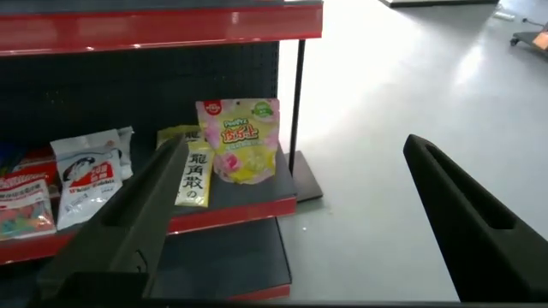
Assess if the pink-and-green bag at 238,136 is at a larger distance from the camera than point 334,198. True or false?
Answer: False.
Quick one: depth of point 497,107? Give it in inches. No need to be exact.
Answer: It's about 74 in away.
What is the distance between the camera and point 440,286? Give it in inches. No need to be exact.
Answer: 42 in, roughly.
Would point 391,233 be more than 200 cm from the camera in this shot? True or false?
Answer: False.
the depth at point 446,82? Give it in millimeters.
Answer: Estimated at 2009 mm.
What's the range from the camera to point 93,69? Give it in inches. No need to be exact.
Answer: Estimated at 26 in.
